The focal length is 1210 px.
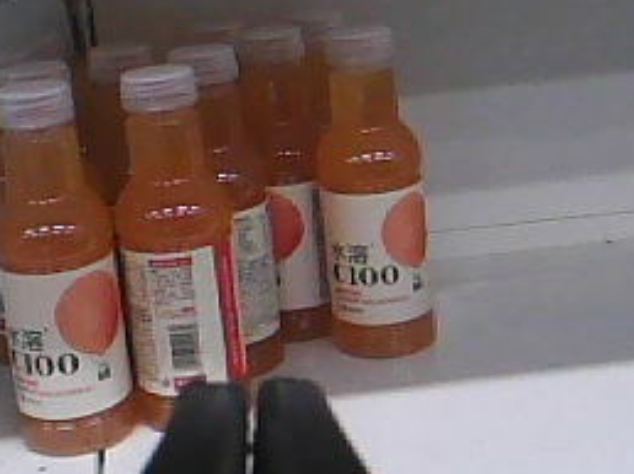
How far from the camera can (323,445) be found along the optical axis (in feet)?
0.338

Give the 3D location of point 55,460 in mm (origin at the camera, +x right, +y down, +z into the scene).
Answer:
(-140, 119, 651)

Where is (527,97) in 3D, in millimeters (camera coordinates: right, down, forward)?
(149, -100, 874)

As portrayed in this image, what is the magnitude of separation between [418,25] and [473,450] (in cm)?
33.6

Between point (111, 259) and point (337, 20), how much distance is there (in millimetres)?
269

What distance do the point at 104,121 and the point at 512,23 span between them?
32.8cm

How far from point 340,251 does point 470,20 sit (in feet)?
0.731

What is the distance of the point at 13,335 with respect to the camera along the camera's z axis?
645mm

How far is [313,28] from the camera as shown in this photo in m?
0.784

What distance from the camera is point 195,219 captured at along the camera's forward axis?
25.01 inches

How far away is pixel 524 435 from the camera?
643mm

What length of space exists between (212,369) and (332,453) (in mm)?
563

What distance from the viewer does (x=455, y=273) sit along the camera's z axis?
86.5cm

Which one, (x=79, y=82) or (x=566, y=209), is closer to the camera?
(x=79, y=82)

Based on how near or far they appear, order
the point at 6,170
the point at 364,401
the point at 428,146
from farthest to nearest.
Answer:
the point at 428,146 → the point at 364,401 → the point at 6,170

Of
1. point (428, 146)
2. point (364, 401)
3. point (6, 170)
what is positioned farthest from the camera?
point (428, 146)

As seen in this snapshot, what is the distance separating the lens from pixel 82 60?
2.331 feet

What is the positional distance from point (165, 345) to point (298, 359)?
0.119 meters

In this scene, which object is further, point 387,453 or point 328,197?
point 328,197

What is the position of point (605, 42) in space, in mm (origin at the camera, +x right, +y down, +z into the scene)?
(203, -138, 869)

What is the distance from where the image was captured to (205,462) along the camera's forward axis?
0.098 m

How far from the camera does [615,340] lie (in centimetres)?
74.4
